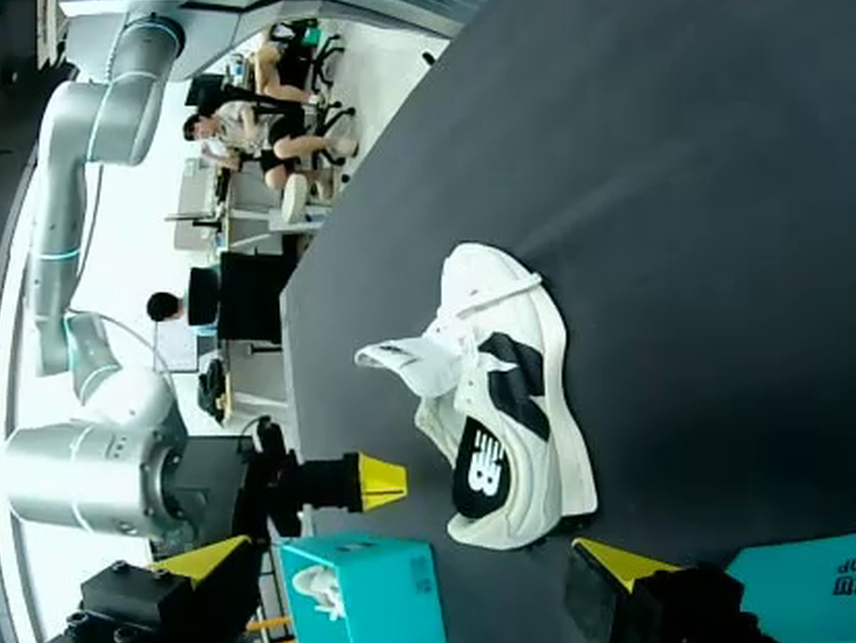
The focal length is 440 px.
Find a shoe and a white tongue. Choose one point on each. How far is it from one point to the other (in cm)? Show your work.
Shoe: pixel (483, 370), depth ≈ 35.2 cm
White tongue: pixel (428, 366), depth ≈ 32.8 cm
Offset in the image plane ≈ 4.6 cm
Depth offset = 35.2 - 32.8 = 2.4 cm
Distance = sqrt(offset in the image plane^2 + depth offset^2) = sqrt(4.6^2 + 2.4^2) = 5.2 cm
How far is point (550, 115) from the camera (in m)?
0.359
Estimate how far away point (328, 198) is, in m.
2.995
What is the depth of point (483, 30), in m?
0.421
